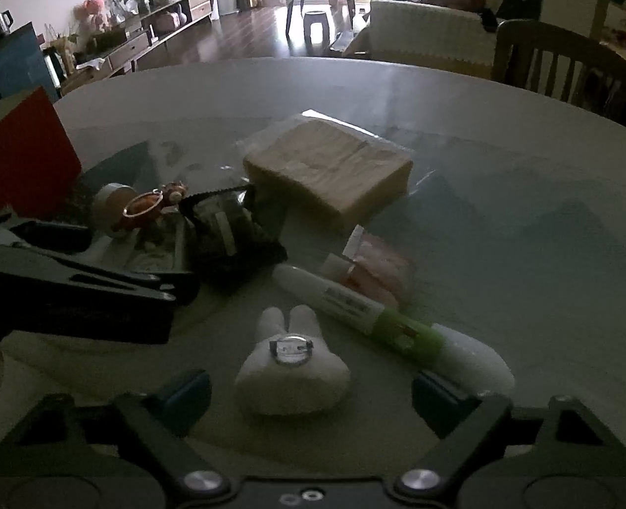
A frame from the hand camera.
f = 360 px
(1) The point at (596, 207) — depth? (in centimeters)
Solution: 25.3 cm
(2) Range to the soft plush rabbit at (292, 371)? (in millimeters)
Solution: 154 mm
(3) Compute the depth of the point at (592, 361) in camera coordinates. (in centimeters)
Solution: 16.7 cm
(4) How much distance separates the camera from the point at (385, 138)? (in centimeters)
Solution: 31.7 cm
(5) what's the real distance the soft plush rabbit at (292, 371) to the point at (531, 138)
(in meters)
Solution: 0.336 m
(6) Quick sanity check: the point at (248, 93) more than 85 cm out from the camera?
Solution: No
